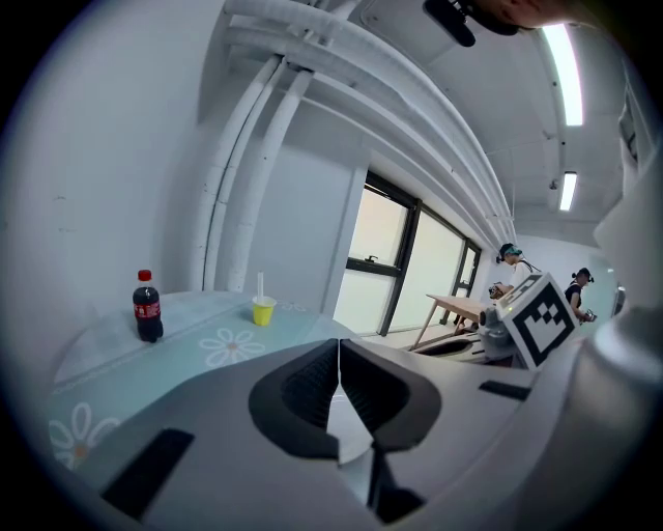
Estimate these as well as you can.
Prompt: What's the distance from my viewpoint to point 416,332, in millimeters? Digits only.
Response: 2067

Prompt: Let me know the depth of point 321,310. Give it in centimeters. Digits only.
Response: 107.3

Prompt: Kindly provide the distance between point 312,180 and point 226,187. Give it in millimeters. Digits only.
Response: 493

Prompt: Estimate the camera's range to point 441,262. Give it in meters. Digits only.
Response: 2.099

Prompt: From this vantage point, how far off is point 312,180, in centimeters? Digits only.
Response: 86.6

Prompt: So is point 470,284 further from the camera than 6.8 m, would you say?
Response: no

